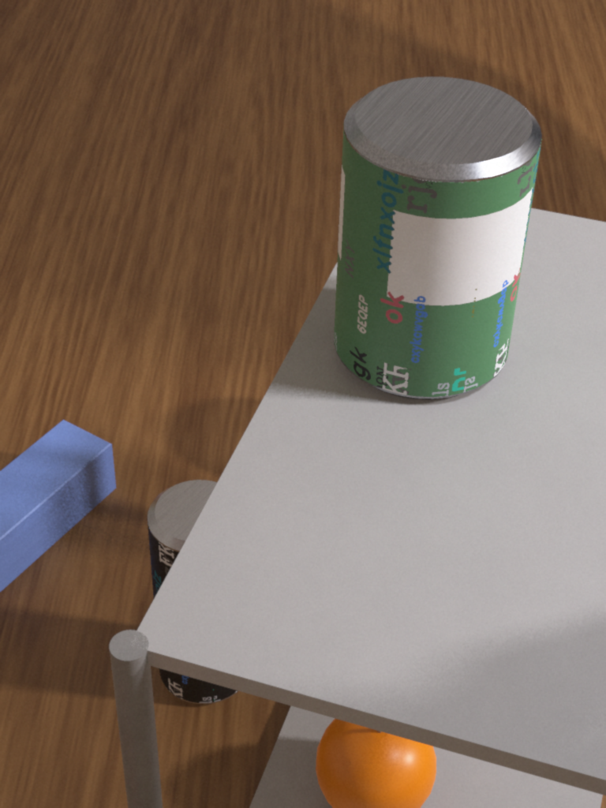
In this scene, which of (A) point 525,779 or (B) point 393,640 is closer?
(B) point 393,640

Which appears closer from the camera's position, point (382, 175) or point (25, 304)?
point (382, 175)

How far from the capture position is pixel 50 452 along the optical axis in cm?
85.6

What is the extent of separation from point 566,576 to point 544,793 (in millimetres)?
285

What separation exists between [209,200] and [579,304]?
62.1 cm

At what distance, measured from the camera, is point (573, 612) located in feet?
1.508

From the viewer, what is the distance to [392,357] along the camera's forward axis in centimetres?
52.8

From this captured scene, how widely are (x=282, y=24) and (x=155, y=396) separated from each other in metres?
0.621

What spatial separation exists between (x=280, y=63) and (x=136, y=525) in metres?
0.661

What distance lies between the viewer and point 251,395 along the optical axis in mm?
967

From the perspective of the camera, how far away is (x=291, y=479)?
50.6cm

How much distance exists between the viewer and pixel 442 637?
0.450m

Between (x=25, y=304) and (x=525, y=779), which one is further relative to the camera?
(x=25, y=304)

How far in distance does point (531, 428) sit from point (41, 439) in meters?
0.425

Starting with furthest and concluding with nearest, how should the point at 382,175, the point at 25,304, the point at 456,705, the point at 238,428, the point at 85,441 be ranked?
the point at 25,304 > the point at 238,428 > the point at 85,441 > the point at 382,175 > the point at 456,705

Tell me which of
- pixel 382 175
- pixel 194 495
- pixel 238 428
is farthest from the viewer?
pixel 238 428

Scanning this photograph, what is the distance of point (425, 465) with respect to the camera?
51.4 cm

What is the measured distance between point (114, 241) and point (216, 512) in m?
0.657

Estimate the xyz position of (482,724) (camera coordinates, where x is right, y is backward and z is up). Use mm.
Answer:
(57, -424, -102)

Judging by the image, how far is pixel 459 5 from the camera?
1476 mm

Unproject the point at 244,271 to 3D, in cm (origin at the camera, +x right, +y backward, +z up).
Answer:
(-4.8, -108.4, 10.8)

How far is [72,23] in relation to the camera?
142.2 cm

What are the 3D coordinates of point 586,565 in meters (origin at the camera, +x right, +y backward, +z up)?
(0.101, -0.476, -0.058)
